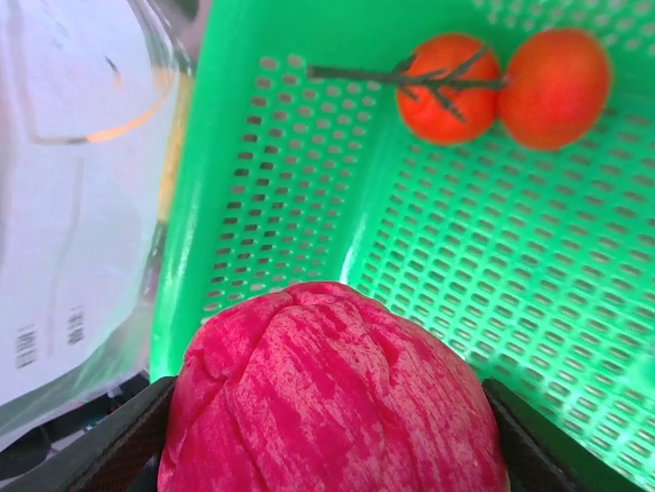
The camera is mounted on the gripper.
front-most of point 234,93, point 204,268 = Point 234,93.
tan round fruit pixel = No tan round fruit in this image.
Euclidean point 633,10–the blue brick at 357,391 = Not found.
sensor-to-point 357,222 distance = 245 millimeters.
